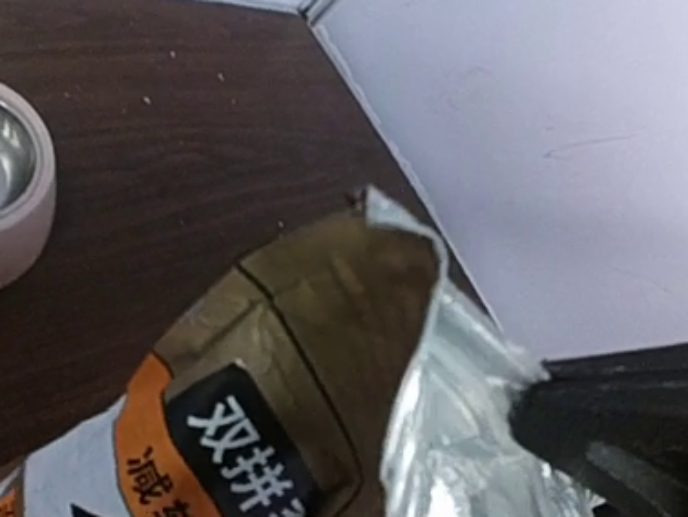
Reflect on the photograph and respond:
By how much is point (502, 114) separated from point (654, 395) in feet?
2.248

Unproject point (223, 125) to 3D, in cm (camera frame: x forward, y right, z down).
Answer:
(59.6, -12.0, -13.3)

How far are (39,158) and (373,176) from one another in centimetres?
41.8

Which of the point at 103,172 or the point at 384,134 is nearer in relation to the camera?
the point at 103,172

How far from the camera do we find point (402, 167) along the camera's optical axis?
77.9 centimetres

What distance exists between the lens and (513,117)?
2.406 ft

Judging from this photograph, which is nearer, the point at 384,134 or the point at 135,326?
the point at 135,326

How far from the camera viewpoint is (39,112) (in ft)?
1.495

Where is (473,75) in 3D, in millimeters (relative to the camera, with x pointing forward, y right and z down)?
(756, 162, -236)

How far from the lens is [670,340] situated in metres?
0.652

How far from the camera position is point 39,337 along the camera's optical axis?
36.5 cm

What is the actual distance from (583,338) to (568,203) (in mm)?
169

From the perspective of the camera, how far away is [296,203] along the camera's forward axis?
60.3cm

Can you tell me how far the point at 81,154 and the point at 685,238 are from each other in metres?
0.623

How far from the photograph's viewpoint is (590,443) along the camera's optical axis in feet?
0.362

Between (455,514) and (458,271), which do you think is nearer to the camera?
(455,514)

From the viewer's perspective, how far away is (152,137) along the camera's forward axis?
52.4 cm
